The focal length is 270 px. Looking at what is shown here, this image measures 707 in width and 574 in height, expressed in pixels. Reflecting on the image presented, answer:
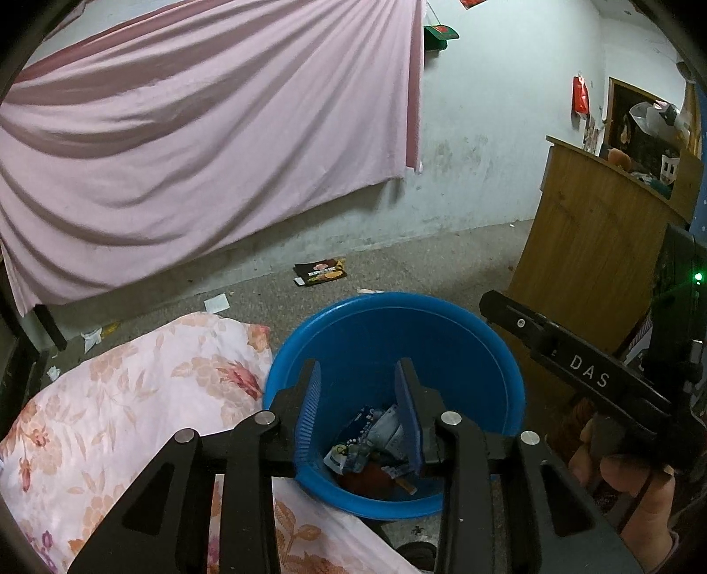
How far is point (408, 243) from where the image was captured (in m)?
1.40

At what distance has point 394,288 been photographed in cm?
111.0

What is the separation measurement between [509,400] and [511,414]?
0.02m

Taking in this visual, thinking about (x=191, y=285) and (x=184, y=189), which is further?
(x=191, y=285)

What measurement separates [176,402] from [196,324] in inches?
4.12

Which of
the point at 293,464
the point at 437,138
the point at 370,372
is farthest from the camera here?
the point at 437,138

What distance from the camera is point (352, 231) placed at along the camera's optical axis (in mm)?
1214

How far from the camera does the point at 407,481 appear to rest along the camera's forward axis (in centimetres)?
36.4

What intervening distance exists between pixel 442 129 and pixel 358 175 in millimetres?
532

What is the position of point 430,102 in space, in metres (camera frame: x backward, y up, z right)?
(-0.952, 0.878, 0.337)

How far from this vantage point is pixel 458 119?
106.1 cm

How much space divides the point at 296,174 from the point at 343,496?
924 mm

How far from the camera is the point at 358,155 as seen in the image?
920mm

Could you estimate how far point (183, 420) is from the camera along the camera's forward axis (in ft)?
0.53

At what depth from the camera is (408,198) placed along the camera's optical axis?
123.5 cm

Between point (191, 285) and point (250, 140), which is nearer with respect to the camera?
point (250, 140)

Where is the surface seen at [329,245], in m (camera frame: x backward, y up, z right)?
(-1.202, 0.236, -0.115)
